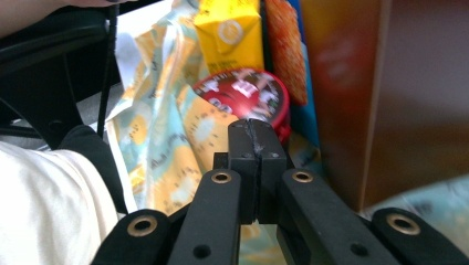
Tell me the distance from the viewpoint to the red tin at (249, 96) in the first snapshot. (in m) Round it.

0.14

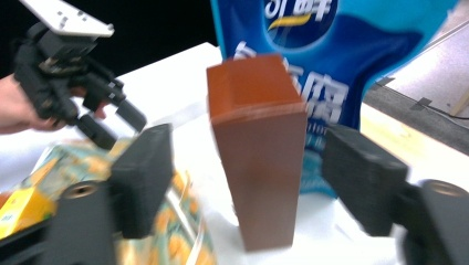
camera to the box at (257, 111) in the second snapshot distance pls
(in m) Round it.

0.12

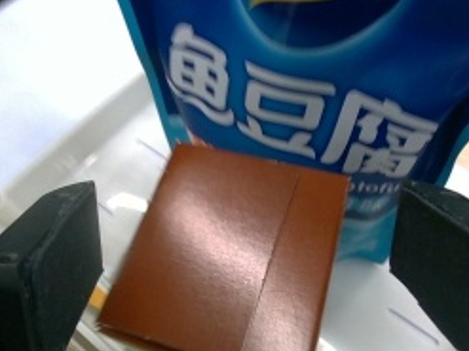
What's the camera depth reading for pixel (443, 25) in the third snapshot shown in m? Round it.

0.13

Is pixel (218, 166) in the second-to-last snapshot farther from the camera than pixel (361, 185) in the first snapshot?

Yes

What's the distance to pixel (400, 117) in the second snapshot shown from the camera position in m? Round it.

1.31

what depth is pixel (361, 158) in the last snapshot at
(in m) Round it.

0.17

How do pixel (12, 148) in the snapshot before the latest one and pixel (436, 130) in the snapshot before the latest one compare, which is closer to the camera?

pixel (12, 148) in the snapshot before the latest one

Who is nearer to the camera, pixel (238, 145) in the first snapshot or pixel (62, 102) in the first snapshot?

pixel (238, 145) in the first snapshot

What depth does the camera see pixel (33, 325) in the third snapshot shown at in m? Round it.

0.07

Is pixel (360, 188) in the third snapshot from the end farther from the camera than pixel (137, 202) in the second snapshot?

Yes

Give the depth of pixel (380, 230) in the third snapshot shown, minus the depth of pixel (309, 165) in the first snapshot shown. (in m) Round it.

0.06

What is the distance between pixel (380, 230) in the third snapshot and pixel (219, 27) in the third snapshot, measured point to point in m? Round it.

0.15

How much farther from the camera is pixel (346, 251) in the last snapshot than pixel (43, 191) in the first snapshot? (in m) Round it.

0.08

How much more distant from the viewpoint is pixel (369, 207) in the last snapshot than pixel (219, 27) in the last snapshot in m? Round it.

0.03

